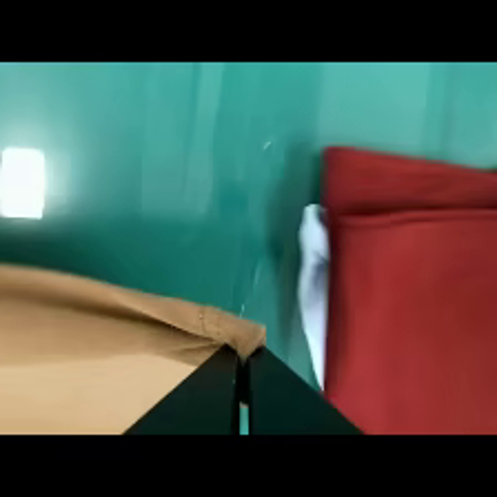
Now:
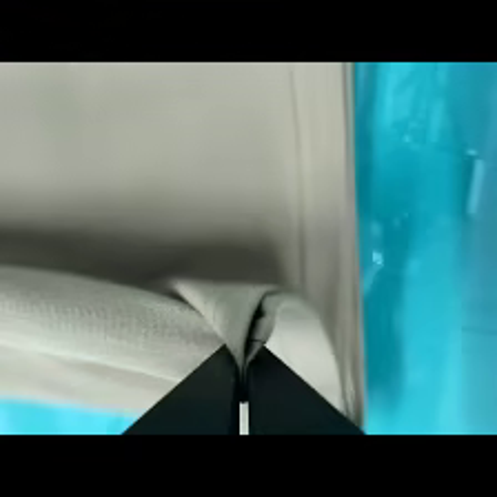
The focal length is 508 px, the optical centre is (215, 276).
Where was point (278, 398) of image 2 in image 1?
on the gripper
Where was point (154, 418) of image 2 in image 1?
on the gripper
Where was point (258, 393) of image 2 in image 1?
on the gripper
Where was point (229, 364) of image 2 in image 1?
on the gripper
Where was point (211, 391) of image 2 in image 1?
on the gripper
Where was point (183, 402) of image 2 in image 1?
on the gripper
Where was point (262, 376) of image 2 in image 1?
on the gripper
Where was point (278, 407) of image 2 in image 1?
on the gripper
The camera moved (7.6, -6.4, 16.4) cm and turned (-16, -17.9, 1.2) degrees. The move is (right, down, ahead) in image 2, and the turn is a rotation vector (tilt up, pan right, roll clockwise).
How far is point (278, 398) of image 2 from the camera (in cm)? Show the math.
In image 1: it moves with the camera, so can't triangulate
Depth by eye ≈ 12.3 cm
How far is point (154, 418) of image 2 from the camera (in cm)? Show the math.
In image 1: it moves with the camera, so can't triangulate
Depth by eye ≈ 10.9 cm
